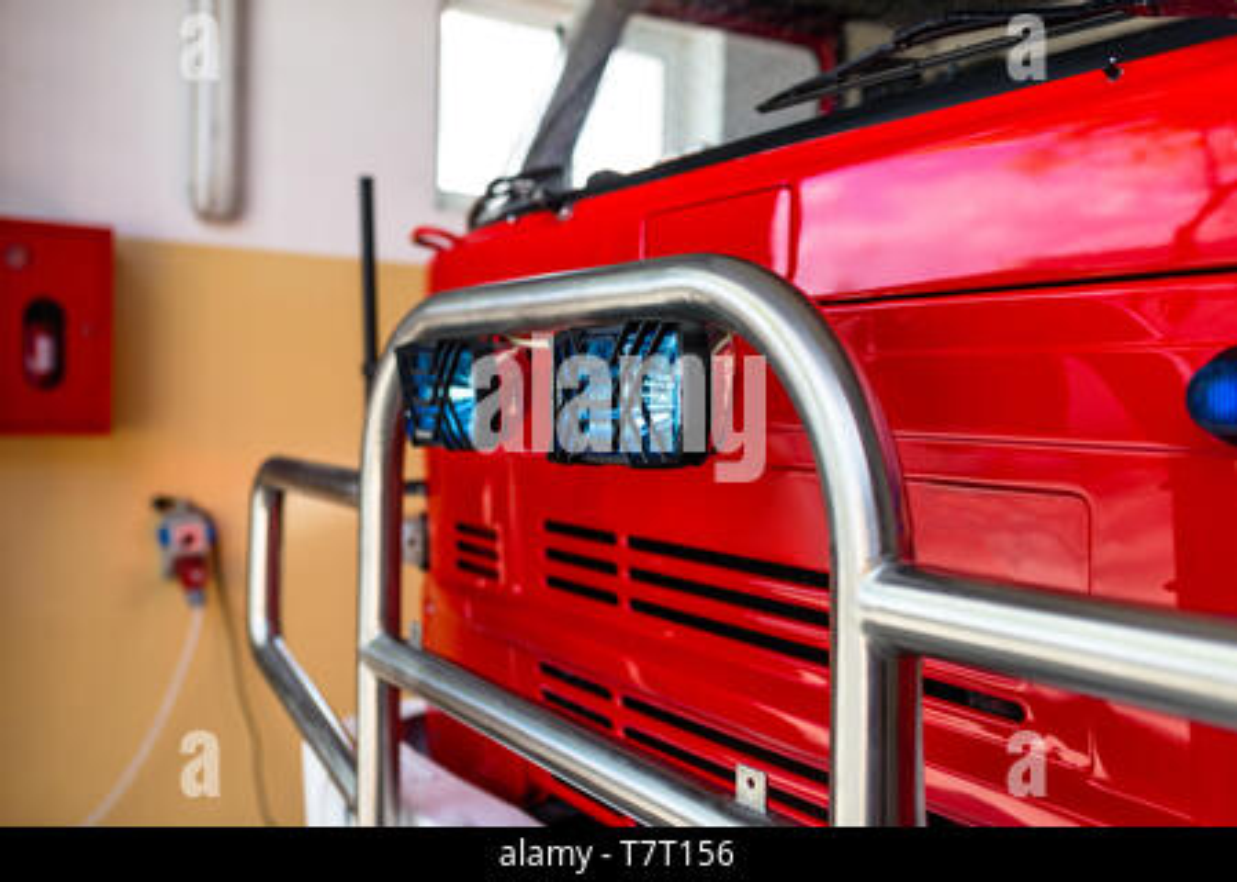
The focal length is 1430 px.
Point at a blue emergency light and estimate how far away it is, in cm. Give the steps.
Pixel: (632, 395)
Edge pixels: (555, 417), (706, 373)
Span in pixels = sqrt((706 - 555)^2 + (417 - 373)^2) = 157 px
True span: about 19.0 cm
Depth = focal length * true span / span in pixels = 1430 * 19.0 / 157 = 173.1 cm
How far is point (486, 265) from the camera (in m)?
2.56
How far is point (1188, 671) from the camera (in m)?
1.19
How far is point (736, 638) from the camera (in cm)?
204.6
